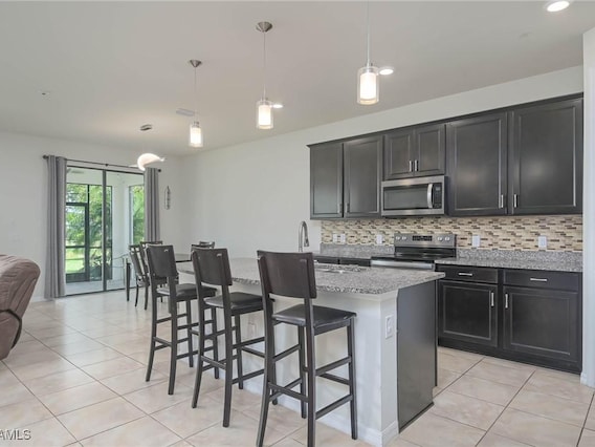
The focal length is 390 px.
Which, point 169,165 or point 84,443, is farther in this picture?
point 169,165

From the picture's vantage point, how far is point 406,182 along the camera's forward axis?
4.47 metres

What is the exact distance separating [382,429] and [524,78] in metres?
3.63

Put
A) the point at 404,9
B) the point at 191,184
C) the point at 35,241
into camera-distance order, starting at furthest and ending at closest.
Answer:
the point at 191,184 > the point at 35,241 > the point at 404,9

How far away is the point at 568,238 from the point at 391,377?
2599 millimetres

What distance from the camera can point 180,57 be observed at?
3376 mm

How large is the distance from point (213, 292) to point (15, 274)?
1963 millimetres

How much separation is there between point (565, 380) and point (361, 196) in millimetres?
2738

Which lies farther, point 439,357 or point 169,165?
point 169,165

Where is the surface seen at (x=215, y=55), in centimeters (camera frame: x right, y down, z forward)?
(-71, -145, 334)

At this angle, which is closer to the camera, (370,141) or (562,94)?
(562,94)

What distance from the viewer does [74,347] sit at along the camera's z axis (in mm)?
4006

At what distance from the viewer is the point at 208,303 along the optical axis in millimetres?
2669

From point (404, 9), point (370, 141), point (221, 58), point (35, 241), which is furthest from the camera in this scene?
point (35, 241)

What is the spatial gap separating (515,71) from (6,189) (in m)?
7.12

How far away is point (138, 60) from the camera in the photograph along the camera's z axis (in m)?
3.44

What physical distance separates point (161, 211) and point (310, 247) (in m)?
3.73

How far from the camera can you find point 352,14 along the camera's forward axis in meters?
2.72

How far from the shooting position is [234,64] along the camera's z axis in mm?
3531

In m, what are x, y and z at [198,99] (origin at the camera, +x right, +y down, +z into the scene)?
(-1.15, -1.45, 4.50)

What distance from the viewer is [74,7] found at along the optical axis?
2603 mm

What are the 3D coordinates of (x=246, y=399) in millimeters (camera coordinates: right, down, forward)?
(-373, 1285, 2834)

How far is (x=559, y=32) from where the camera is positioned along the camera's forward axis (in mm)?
3015
